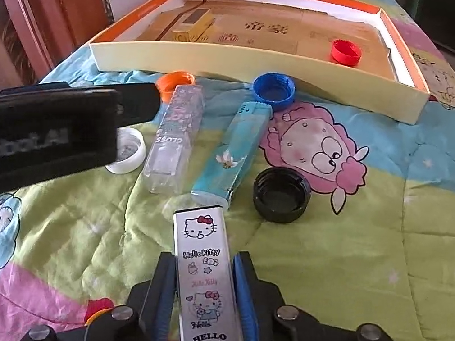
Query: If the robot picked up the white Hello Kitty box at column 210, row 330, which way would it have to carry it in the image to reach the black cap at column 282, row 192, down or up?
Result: up
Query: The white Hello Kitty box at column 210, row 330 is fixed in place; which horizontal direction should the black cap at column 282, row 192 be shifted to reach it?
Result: left
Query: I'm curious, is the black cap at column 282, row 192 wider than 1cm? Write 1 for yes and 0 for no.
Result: 1
